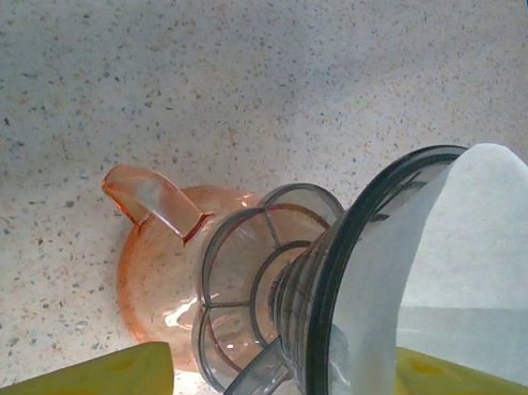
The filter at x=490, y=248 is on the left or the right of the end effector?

The filter at x=490, y=248? right.

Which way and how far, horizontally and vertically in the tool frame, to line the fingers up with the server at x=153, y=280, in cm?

Go 6.6 cm to the left and 6.6 cm down.

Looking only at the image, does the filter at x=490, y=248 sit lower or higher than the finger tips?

In the image, the filter at x=490, y=248 appears higher than the finger tips.

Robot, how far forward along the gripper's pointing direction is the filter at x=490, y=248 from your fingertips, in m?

Approx. 0.046 m.

